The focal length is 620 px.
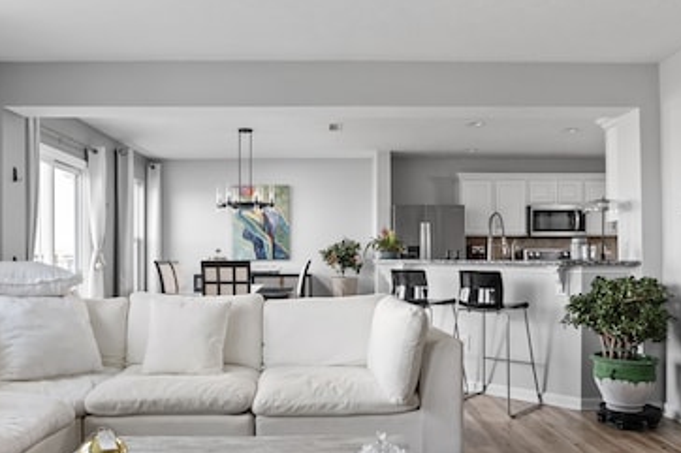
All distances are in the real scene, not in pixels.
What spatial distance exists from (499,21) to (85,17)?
2.39 m

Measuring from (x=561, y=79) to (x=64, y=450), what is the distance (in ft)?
12.9

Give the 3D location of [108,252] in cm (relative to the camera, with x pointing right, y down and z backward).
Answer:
(-261, 30, -678)

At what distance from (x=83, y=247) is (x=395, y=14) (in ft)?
14.6

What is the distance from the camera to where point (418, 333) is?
3047 mm

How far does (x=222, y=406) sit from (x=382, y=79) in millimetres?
2531

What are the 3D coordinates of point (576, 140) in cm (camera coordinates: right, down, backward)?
(285, -103, -767)

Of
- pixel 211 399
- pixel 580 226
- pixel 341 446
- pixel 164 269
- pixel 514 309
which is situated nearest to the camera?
pixel 341 446

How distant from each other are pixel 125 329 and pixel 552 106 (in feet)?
10.8

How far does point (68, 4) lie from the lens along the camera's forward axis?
3.36 m

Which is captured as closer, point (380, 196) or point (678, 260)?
point (678, 260)

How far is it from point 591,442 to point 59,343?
313 cm

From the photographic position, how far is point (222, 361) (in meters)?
3.57

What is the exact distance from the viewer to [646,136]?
4523 millimetres

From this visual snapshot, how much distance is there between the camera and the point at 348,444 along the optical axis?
90.0 inches

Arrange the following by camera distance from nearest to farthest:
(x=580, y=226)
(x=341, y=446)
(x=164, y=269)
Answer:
(x=341, y=446)
(x=164, y=269)
(x=580, y=226)

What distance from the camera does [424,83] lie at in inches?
174

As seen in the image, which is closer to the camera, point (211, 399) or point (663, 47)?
point (211, 399)

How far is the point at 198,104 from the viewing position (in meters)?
4.34

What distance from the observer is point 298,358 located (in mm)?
3670

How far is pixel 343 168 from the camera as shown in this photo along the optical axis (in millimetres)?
8973

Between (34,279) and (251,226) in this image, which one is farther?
(251,226)

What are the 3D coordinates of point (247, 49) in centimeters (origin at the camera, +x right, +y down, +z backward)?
(-63, -117, -414)
